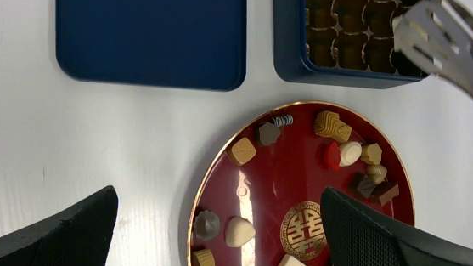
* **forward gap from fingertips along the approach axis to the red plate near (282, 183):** 139 millimeters.
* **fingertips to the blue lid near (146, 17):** 254 millimeters.
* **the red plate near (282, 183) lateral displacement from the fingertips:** Right 69 millimeters.
